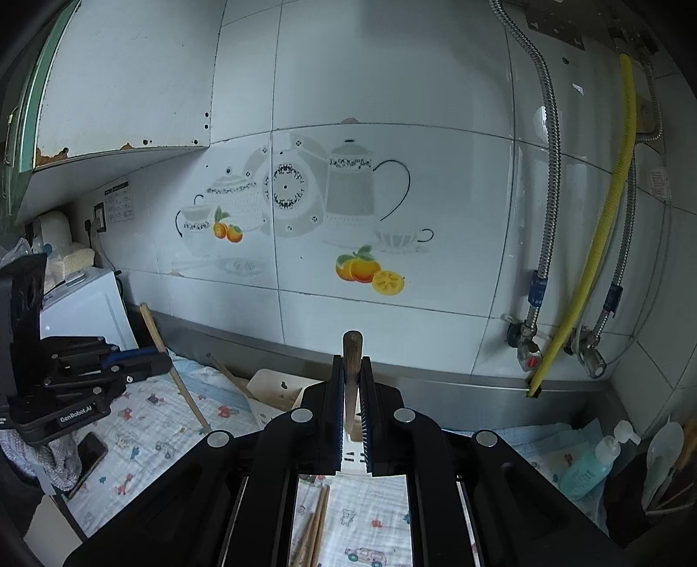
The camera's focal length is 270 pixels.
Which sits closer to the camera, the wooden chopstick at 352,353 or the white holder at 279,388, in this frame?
wooden chopstick

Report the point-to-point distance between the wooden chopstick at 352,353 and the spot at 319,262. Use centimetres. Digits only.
29.5

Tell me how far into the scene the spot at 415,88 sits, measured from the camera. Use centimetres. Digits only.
25.4

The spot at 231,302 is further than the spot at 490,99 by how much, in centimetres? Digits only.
23.9

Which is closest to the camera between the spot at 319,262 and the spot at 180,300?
spot at 319,262

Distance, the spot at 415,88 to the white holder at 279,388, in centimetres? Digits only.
45.3

